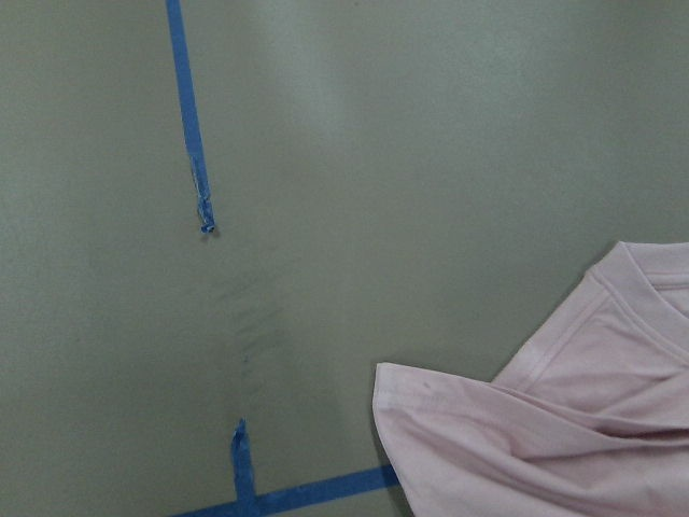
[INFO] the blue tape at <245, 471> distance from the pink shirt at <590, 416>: 0.171 m
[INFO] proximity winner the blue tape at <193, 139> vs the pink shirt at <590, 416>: The pink shirt
